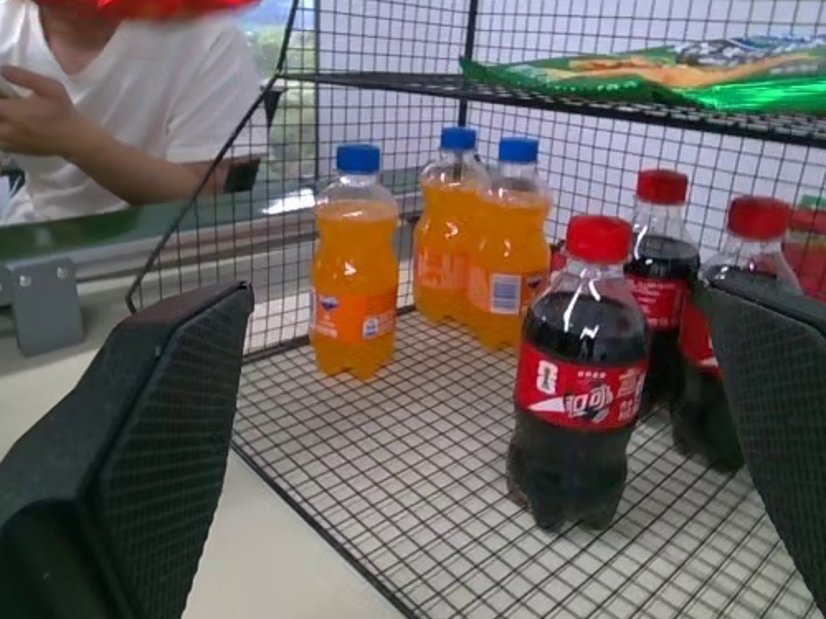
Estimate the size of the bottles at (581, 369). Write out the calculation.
Physical size ≈ 15.8 cm
Opposite edges: (566, 525), (596, 218)
Size in pixels = sqrt((596 - 566)^2 + (525 - 218)^2) = 308 px
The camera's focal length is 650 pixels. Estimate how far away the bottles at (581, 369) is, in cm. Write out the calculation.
Depth = focal length * physical size / size in pixels = 650 * 15.8 / 308 = 33.3 cm
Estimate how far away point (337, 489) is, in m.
0.357
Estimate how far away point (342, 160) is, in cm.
43.7
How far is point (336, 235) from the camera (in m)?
0.441
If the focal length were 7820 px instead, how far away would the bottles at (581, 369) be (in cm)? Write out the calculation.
Depth = focal length * physical size / size in pixels = 7820 * 15.8 / 308 = 401.2 cm
